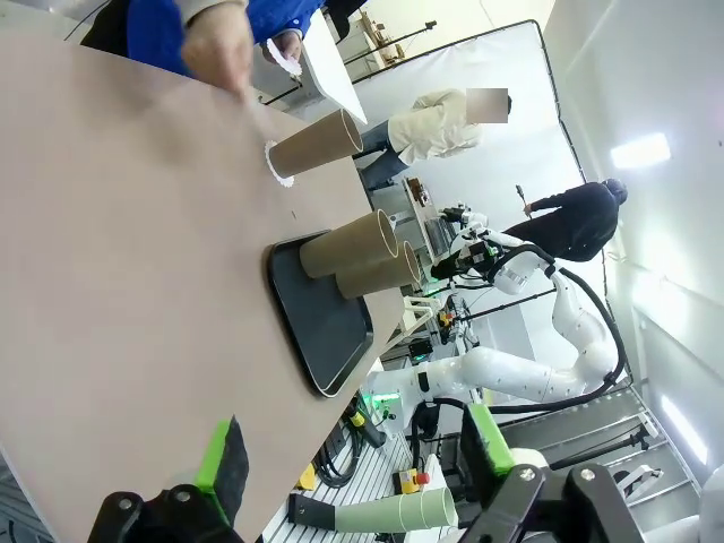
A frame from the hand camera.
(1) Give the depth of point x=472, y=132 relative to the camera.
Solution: 2.66 metres
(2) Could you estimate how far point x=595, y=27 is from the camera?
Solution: 2.57 metres
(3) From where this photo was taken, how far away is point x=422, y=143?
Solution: 2.69 metres
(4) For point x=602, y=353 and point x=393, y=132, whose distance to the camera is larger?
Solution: Point x=393, y=132
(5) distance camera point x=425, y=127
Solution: 2.64 metres
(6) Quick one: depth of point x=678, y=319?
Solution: 2.73 metres
